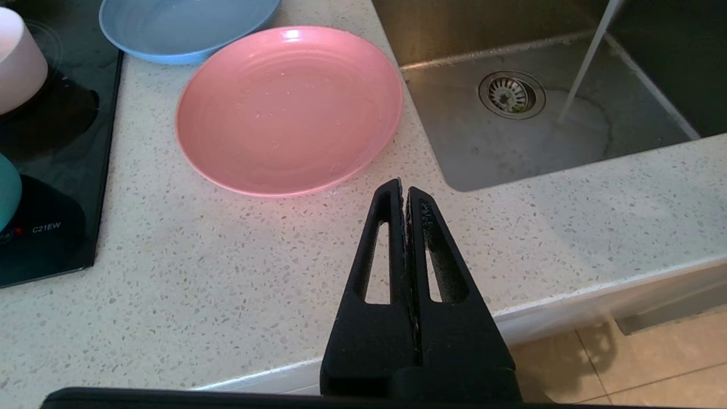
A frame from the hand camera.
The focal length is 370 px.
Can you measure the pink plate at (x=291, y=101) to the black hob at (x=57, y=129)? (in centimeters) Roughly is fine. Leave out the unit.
24
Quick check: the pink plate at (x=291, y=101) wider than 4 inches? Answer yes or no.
yes
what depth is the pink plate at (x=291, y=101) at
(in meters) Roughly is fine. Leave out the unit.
0.37
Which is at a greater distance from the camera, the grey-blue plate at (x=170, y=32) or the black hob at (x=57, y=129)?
grey-blue plate
